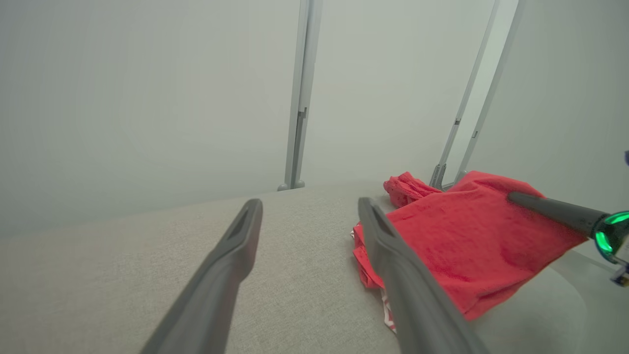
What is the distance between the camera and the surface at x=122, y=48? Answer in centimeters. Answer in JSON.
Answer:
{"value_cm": 46}
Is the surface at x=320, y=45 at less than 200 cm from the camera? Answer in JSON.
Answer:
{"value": true}
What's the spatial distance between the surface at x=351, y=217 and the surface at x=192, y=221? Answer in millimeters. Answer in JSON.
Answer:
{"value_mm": 252}
